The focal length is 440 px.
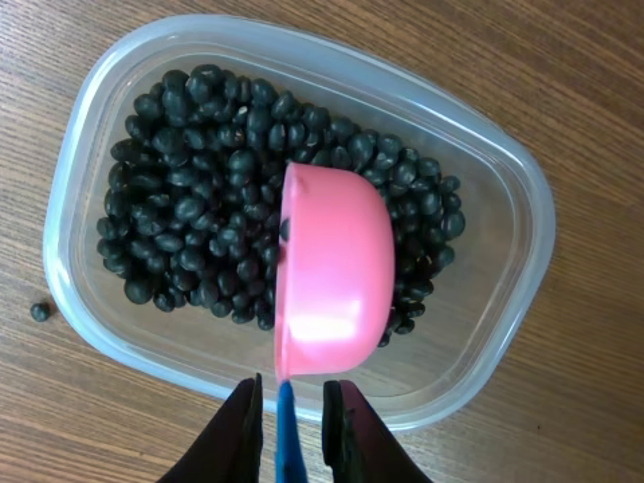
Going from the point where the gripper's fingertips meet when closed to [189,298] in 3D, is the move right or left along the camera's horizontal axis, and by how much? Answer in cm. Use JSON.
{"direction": "left", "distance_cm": 4.9}

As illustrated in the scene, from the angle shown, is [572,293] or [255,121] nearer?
[255,121]

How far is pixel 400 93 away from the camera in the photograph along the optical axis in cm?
13.1

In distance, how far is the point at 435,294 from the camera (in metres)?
0.233

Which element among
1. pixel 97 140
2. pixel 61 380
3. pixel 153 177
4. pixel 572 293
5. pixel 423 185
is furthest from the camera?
pixel 572 293

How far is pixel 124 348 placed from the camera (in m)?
0.140

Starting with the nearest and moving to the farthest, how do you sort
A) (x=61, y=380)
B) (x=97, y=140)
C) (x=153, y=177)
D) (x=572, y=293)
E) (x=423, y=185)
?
(x=97, y=140) < (x=153, y=177) < (x=423, y=185) < (x=61, y=380) < (x=572, y=293)

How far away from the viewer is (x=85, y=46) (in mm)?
180

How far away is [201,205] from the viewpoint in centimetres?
15.8

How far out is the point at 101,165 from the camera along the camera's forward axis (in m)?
0.133

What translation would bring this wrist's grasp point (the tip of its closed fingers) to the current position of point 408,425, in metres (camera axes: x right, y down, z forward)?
(0.037, 0.034, 0.068)

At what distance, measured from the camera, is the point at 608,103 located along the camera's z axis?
219 mm

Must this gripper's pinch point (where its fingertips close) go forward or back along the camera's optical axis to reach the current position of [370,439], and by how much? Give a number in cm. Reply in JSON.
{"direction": "back", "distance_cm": 2.8}

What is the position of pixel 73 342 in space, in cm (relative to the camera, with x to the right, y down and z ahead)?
(-12.6, 5.2, 21.3)

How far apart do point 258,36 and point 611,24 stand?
180 mm

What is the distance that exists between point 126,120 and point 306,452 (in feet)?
0.646

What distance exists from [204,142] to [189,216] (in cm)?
2.7

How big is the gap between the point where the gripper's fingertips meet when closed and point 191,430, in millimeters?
171

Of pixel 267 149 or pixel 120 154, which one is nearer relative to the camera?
pixel 120 154

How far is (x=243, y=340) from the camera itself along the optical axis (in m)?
0.225

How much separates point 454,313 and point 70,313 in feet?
0.603

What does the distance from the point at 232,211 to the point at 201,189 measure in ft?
0.048

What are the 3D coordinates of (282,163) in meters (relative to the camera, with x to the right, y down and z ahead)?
(-0.015, -0.030, 0.166)

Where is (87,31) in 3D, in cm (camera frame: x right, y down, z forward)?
(-10.0, -8.9, 17.8)

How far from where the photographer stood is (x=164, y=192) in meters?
0.154

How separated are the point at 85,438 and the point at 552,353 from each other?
264mm

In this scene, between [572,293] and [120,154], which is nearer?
[120,154]
